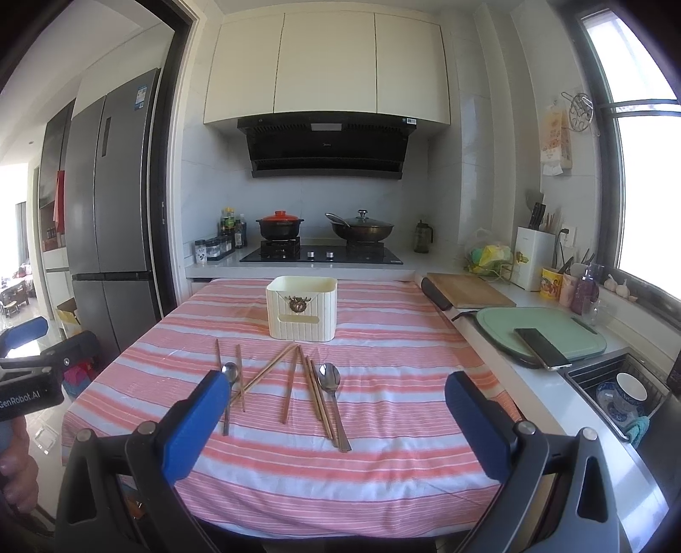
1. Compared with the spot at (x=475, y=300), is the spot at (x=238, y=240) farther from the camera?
Yes.
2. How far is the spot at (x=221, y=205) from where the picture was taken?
Roughly 141.6 centimetres.
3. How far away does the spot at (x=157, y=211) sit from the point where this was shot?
Roughly 89.7 centimetres.
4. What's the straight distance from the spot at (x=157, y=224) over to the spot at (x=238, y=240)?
Roughly 59.3 centimetres.
